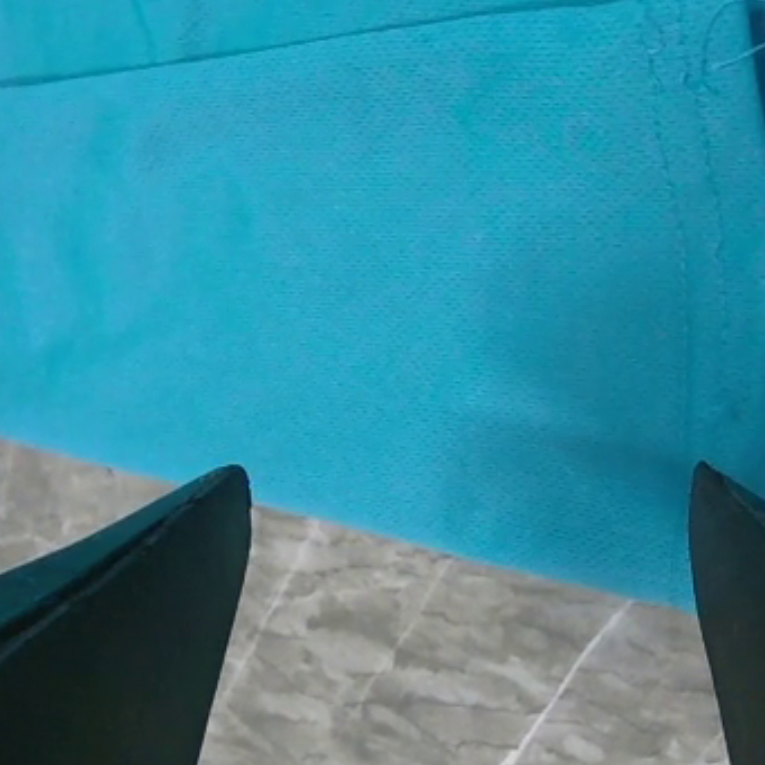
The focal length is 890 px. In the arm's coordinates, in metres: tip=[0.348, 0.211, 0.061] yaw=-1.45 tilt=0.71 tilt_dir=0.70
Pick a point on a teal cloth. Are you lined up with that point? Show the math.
Teal cloth: pixel (436, 185)
Where the gripper would land if lowered vertically: (564, 412)
Gap right in the image ≈ -0.030 m
Gap up in the image ≈ 0.046 m
Image right, in the arm's axes = (cos(yaw), sin(yaw)) = (cos(-1.45), sin(-1.45)) = (0.121, -0.993)
Image up, in the arm's axes = (-sin(yaw), cos(yaw)) = (0.993, 0.121)
Move = gap right × image right + gap up × image up = -0.030 × (0.121, -0.993) + 0.046 × (0.993, 0.121) = (0.042, 0.035) m
New position = tip + move = (0.348, 0.211) + (0.042, 0.035) = (0.390, 0.246) m
Length of the move = √(0.042² + 0.035²) = 0.055 m
Lined up (within 0.02 m)? 0.055 ≥ 0.02, so no
